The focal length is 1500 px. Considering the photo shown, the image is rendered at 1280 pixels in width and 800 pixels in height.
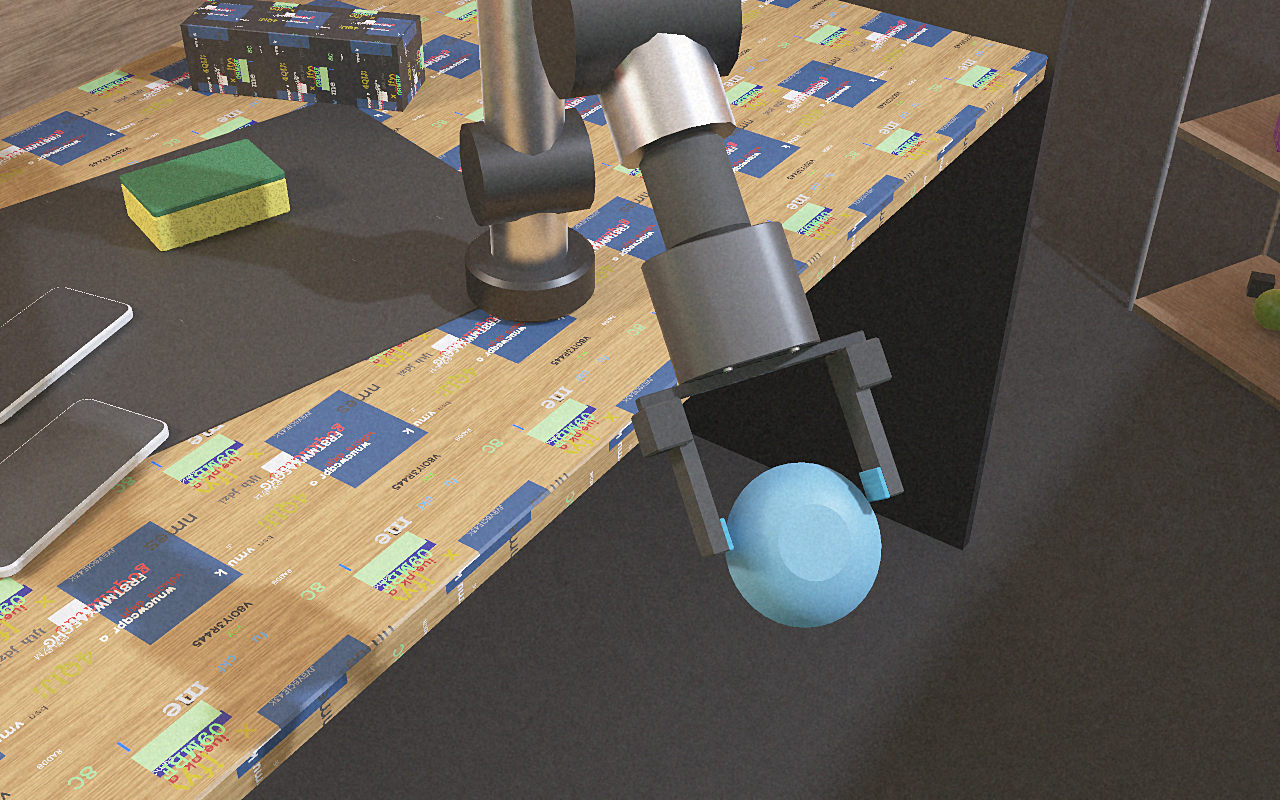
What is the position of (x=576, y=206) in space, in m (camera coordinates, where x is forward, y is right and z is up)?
(1.095, -0.046, 0.141)

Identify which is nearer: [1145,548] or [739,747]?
[739,747]

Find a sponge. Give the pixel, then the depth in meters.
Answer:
(205, 194), 1.195 meters

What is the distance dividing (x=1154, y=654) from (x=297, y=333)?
115.2 cm

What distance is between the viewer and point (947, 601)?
6.071ft

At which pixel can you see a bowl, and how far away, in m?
(803, 545), 0.692 m

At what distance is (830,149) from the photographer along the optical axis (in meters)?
1.353

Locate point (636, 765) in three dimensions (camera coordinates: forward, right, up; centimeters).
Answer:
(164.3, -0.4, -40.1)

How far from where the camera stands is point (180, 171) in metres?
1.225

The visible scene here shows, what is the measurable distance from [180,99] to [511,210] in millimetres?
510

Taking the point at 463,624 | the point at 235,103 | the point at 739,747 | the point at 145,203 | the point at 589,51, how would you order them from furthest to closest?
the point at 463,624
the point at 739,747
the point at 235,103
the point at 145,203
the point at 589,51

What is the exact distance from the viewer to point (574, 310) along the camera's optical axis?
3.706ft

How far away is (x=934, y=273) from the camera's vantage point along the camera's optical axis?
5.688 ft

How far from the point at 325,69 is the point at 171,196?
0.259 meters

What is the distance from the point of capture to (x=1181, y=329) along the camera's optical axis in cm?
230.5

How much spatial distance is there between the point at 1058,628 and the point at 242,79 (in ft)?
3.704

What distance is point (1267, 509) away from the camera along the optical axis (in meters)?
1.995

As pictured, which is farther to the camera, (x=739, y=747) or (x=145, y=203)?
(x=739, y=747)

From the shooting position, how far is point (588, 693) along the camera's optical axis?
1.725 meters
